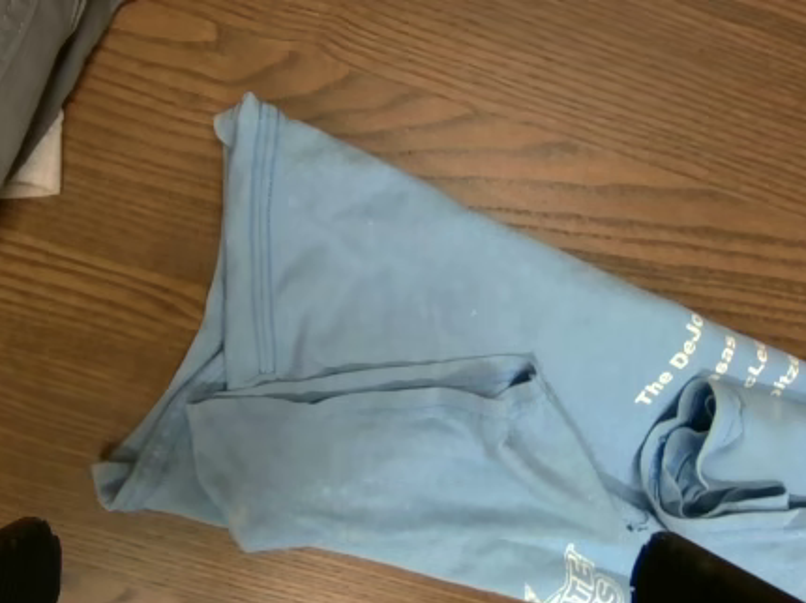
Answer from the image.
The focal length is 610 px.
Q1. How much more forward travel do the fingers need to be level with the light blue T-shirt at pixel (454, 412)?
A1. Roughly 18.6cm.

Q2. Figure out whether the light blue T-shirt at pixel (454, 412) lies left or right of the hand.
A2. Right.

